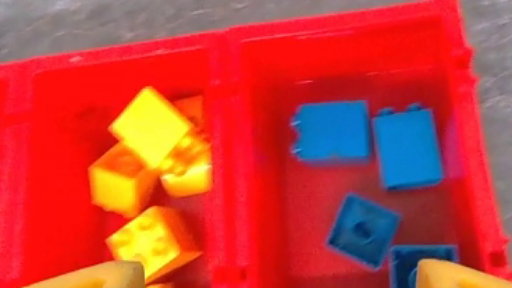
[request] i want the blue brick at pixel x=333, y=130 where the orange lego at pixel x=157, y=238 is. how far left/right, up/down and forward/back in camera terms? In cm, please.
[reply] left by 9.8 centimeters; down by 6.0 centimeters; back by 0.2 centimeters
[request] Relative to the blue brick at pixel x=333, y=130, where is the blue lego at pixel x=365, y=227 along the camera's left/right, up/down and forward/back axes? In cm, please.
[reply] right by 1.7 centimeters; down by 5.3 centimeters; back by 0.7 centimeters
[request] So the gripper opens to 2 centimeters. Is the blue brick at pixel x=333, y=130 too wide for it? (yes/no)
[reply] yes
